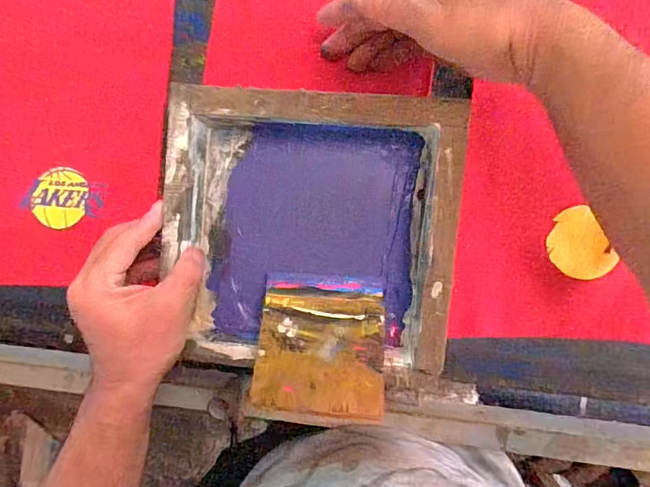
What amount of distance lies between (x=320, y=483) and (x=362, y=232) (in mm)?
205

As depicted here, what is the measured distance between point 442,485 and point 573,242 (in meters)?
0.222

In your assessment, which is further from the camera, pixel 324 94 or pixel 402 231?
pixel 402 231

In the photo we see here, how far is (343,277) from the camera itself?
0.415 m

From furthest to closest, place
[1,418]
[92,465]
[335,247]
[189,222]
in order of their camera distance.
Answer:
[1,418] > [335,247] > [189,222] > [92,465]

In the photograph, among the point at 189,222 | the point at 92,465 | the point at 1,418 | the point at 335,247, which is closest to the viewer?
the point at 92,465

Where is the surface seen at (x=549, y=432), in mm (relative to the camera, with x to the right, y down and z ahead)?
(202, 170, 422)

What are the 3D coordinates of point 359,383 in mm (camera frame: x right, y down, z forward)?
(26, 108, 356)

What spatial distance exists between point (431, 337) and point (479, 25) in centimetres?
22.6

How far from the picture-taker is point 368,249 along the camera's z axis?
1.352ft

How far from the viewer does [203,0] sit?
0.407 m

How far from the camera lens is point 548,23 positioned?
271mm

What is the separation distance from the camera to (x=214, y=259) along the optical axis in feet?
1.379

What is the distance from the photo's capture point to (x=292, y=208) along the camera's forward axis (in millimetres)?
418

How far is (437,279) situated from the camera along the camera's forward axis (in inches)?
14.09

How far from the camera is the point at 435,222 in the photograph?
13.91 inches

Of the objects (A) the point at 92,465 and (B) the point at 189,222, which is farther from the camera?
(B) the point at 189,222

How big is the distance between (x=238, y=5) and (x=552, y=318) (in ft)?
1.298

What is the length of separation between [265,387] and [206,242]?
145 mm

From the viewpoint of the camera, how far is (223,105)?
0.355 m

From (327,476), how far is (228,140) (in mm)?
291

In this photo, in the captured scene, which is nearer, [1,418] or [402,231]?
[402,231]

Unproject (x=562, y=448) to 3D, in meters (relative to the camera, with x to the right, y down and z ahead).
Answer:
(0.214, 0.185, 0.425)
